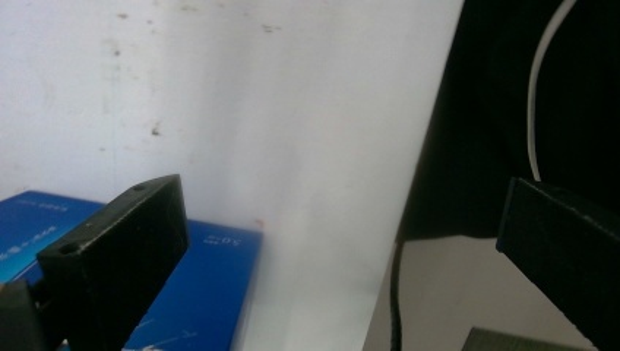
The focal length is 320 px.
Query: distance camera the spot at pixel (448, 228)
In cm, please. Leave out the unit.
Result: 43.3
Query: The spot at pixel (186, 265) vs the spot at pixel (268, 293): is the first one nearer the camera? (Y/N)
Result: Y
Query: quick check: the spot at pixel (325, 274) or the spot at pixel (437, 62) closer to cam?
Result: spot at pixel (437, 62)
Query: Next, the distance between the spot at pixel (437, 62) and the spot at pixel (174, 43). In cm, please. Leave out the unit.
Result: 23.6
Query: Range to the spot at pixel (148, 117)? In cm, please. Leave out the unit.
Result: 30.1
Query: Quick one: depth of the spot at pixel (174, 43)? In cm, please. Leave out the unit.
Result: 28.0
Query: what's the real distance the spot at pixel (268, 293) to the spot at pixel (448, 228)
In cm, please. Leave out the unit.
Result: 25.4
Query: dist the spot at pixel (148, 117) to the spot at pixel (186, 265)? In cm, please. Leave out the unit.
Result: 14.5
